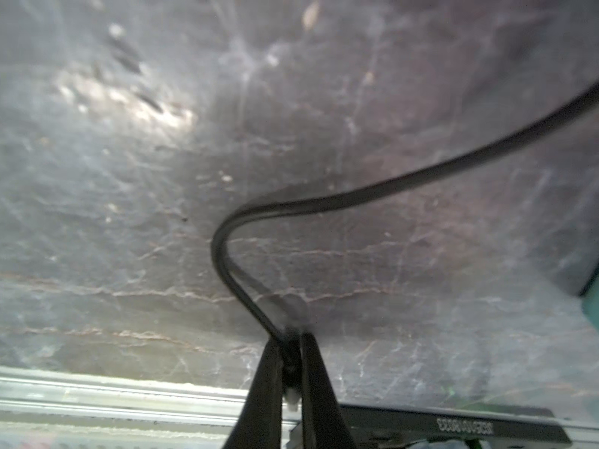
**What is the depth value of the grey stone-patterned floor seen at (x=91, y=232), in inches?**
Its depth is about 2.4in.

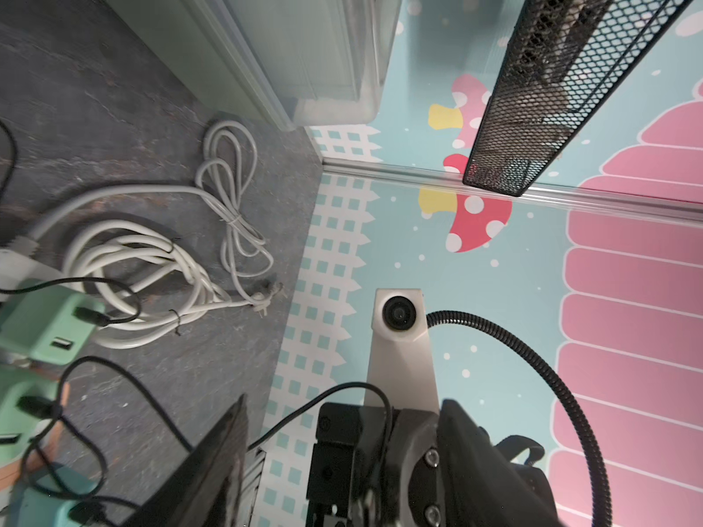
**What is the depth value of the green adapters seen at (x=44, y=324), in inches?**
Its depth is about 6.6in.

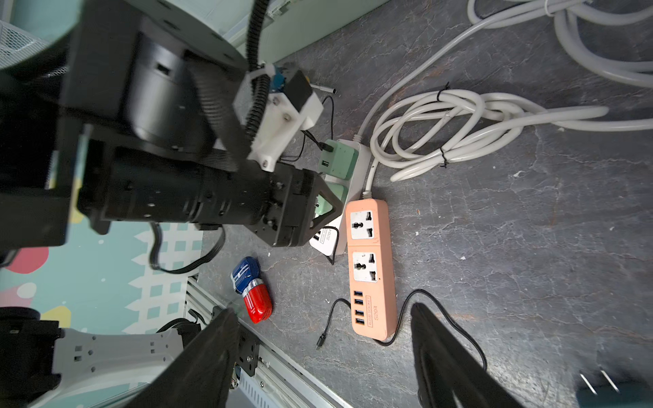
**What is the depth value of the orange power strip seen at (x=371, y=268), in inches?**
Its depth is about 11.2in.

